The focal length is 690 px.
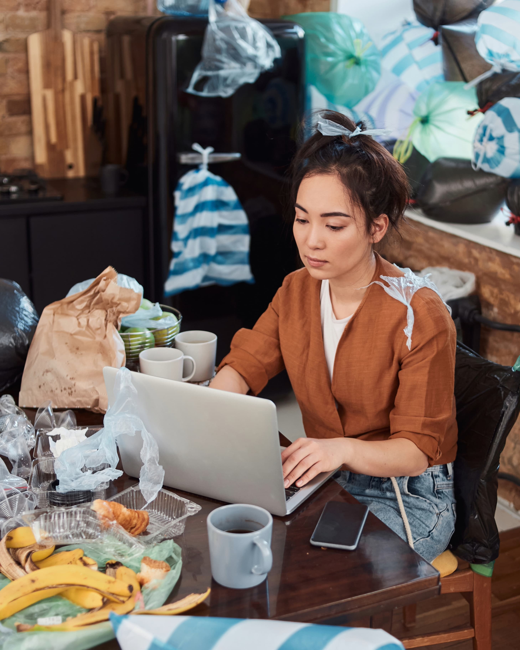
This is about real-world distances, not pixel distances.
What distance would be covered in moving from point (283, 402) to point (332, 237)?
1865mm

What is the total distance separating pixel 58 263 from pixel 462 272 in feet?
5.01

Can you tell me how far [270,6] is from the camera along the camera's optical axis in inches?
132

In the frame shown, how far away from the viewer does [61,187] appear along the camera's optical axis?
292 centimetres

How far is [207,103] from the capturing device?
2.63m

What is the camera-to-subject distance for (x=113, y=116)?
9.77 feet

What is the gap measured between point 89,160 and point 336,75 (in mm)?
1205

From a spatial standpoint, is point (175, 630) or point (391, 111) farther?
point (391, 111)

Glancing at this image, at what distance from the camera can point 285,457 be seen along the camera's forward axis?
1.15m

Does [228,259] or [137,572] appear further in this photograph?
[228,259]

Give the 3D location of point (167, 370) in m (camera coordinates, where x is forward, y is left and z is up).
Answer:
(1.34, 0.18, -0.09)

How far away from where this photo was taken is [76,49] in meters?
3.01

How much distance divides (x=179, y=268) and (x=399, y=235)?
4.77 feet

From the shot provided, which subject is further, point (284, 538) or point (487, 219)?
point (487, 219)

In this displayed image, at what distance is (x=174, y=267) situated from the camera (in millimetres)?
2746

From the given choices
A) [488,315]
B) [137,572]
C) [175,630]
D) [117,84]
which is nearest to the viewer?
[175,630]

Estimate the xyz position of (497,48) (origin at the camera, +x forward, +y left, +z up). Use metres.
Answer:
(2.05, -0.71, 0.83)

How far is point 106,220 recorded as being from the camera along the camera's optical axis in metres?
2.72

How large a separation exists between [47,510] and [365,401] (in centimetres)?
67

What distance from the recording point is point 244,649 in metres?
0.65

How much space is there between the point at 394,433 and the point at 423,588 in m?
0.46

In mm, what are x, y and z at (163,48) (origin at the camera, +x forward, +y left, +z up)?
(2506, 350, 1004)

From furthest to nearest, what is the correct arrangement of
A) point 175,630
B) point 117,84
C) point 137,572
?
point 117,84, point 137,572, point 175,630
